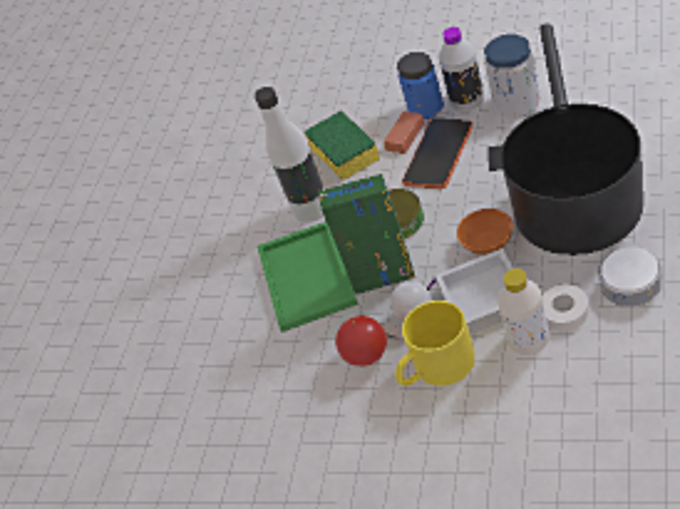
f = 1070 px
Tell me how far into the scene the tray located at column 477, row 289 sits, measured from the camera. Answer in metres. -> 1.50
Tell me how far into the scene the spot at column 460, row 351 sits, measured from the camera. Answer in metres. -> 1.37
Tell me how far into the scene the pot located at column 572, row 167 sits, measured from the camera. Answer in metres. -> 1.61
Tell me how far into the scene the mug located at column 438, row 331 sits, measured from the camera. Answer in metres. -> 1.45
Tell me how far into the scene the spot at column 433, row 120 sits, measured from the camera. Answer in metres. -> 1.77
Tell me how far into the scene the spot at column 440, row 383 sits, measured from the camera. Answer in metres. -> 1.40
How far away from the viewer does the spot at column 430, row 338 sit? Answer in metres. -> 1.45
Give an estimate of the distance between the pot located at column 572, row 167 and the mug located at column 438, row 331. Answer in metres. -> 0.37
